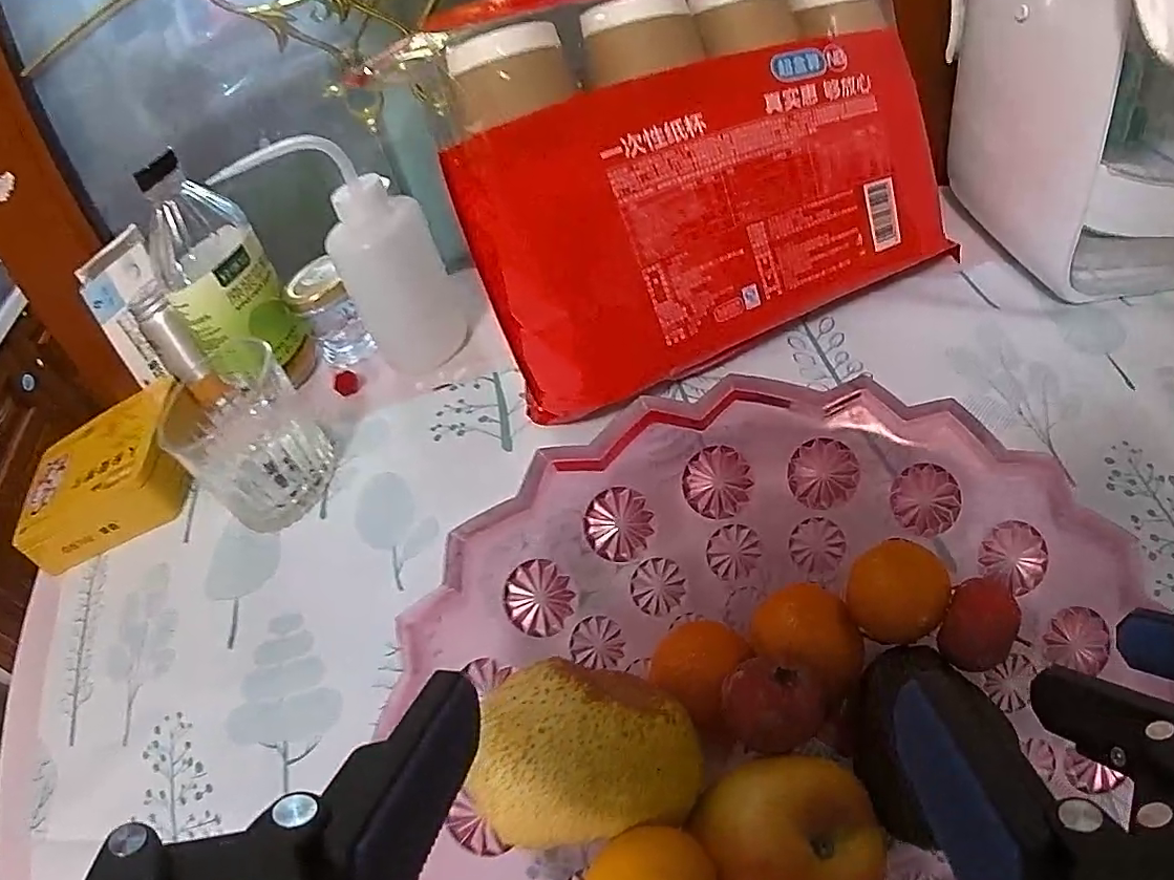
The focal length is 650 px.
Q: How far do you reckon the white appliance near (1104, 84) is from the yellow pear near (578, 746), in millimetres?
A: ~390 mm.
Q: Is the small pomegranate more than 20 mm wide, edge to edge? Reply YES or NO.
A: YES.
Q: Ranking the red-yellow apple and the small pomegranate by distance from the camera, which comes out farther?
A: The small pomegranate.
